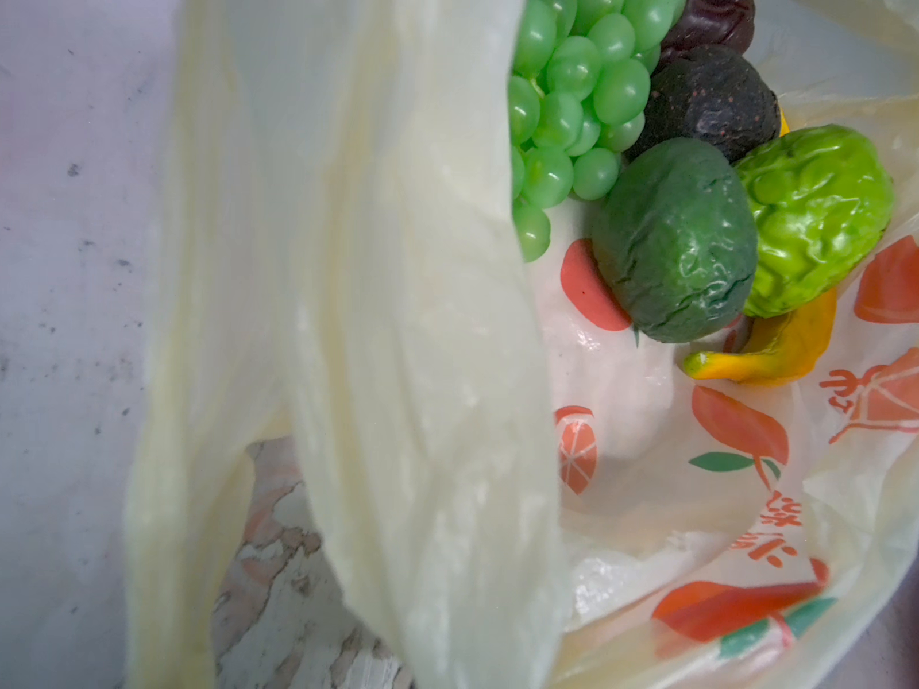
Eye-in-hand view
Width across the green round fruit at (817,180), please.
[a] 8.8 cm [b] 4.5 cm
b

